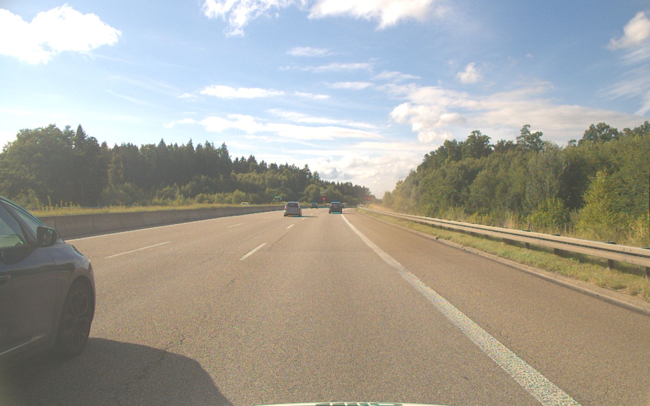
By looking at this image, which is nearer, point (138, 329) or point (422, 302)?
point (138, 329)

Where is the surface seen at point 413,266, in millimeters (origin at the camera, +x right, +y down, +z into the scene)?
(2051, 1551, 13423)

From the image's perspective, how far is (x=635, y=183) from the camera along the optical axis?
170 feet

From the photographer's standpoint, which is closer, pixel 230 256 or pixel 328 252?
pixel 230 256

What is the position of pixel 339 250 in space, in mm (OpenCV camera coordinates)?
(290, 1548, 17483)

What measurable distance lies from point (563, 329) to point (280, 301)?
4.01m

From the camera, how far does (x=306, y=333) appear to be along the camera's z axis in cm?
644

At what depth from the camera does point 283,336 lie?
637cm

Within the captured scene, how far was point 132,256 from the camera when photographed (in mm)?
14826

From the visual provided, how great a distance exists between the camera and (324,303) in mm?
8278

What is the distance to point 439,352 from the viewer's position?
5.75 metres

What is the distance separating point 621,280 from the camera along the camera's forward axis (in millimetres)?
10103

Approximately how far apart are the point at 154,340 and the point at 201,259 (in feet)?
28.6

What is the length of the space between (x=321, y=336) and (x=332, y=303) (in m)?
2.08

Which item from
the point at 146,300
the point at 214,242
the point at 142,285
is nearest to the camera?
the point at 146,300

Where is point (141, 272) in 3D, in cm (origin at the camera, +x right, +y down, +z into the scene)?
(-404, 148, 1169)

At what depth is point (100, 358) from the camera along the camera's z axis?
17.4ft

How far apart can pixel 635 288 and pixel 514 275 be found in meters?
2.79

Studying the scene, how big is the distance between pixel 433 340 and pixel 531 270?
8388mm

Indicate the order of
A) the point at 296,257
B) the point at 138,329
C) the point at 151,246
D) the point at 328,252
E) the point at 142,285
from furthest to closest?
the point at 151,246
the point at 328,252
the point at 296,257
the point at 142,285
the point at 138,329

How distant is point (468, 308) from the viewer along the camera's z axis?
815 cm

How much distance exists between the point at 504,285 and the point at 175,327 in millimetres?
6523

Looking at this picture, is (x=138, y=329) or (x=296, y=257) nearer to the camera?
(x=138, y=329)
